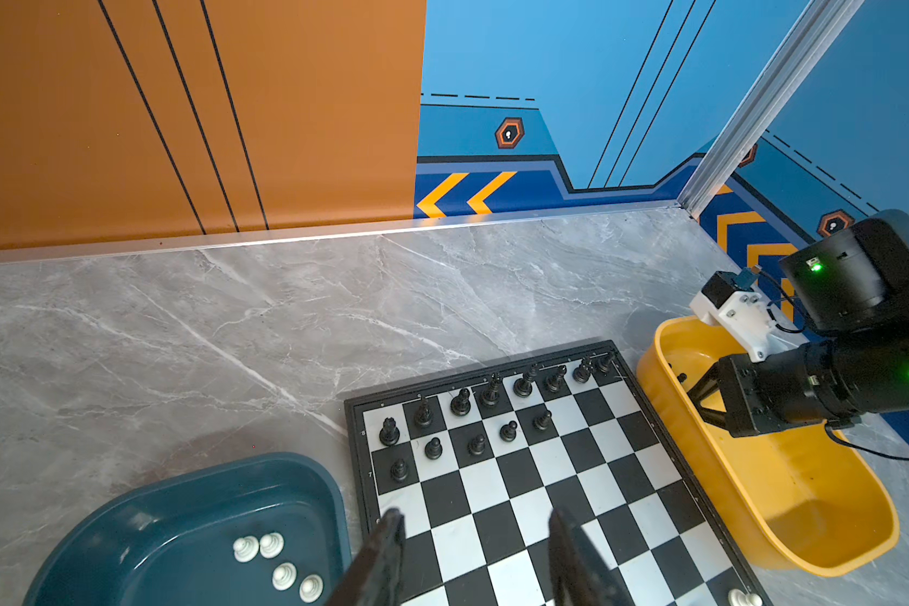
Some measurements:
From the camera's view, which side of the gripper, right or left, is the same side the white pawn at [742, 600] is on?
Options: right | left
right
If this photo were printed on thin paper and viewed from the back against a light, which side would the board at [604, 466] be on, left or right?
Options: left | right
left
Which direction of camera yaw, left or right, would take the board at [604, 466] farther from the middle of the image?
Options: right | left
left
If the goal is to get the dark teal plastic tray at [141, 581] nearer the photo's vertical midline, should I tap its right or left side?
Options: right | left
left
